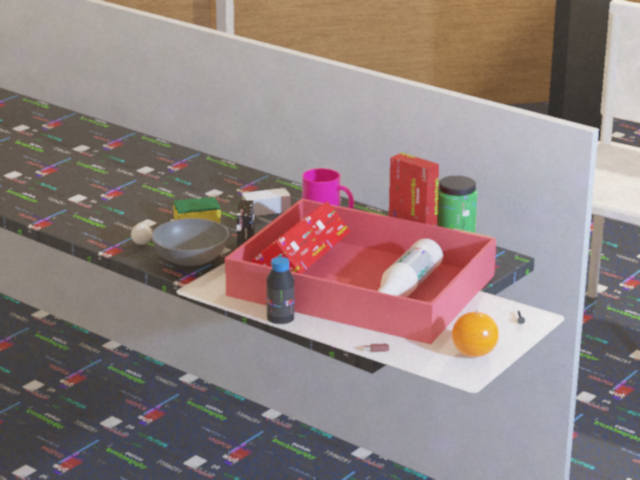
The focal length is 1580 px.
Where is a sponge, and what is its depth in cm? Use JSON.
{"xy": [197, 209], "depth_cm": 310.3}
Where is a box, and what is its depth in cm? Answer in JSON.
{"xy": [413, 189], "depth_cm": 294.9}
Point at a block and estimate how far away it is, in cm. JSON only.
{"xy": [269, 201], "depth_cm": 315.7}
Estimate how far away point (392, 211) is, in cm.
300.2
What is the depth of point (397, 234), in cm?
297.7
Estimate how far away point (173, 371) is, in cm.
404.0
